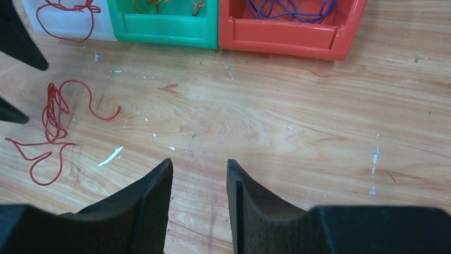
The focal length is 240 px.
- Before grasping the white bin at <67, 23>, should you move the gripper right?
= nope
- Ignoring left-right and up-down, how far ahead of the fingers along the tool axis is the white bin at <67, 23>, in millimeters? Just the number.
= 201
